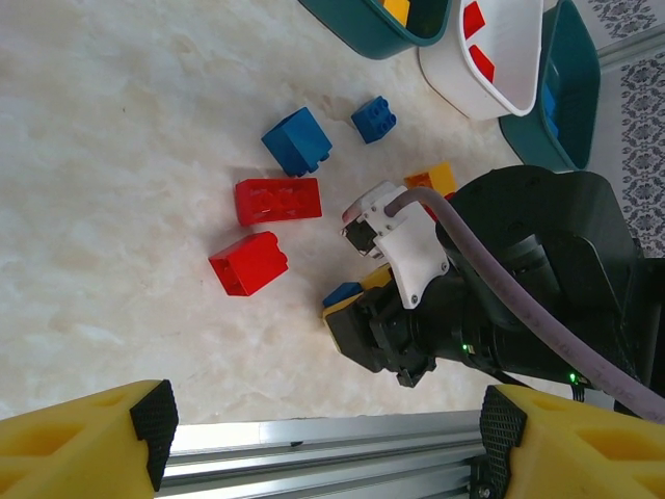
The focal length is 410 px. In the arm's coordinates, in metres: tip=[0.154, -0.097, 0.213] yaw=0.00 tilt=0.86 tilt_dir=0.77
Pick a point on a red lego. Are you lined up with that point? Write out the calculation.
Red lego: at (253, 262)
Going straight down, the gripper lands at: (115, 332)
Gap right in the image ≈ 0.076 m
Gap up in the image ≈ 0.046 m
Image right, in the arm's axes = (cos(yaw), sin(yaw)) = (cos(0.00), sin(0.00)) = (1.000, 0.000)
Image up, in the arm's axes = (-sin(yaw), cos(yaw)) = (0.000, 1.000)
Move = gap right × image right + gap up × image up = 0.076 × (1.000, 0.000) + 0.046 × (0.000, 1.000) = (0.076, 0.046) m
Goal = tip + move = (0.154, -0.097) + (0.076, 0.046) = (0.230, -0.051) m
Distance to move = √(0.076² + 0.046²) = 0.089 m
Lined up (within 0.02 m)? 0.089 ≥ 0.02, so no
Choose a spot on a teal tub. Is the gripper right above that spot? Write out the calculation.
Teal tub: at (358, 21)
Going straight down, the gripper lands at: (115, 332)
Gap right in the image ≈ 0.170 m
Gap up in the image ≈ 0.262 m
Image right, in the arm's axes = (cos(yaw), sin(yaw)) = (cos(0.00), sin(0.00)) = (1.000, 0.000)
Image up, in the arm's axes = (-sin(yaw), cos(yaw)) = (0.000, 1.000)
Move = gap right × image right + gap up × image up = 0.170 × (1.000, 0.000) + 0.262 × (0.000, 1.000) = (0.170, 0.262) m
Goal = tip + move = (0.154, -0.097) + (0.170, 0.262) = (0.324, 0.165) m
Distance to move = √(0.170² + 0.262²) = 0.312 m
Lined up (within 0.02 m)? 0.312 ≥ 0.02, so no
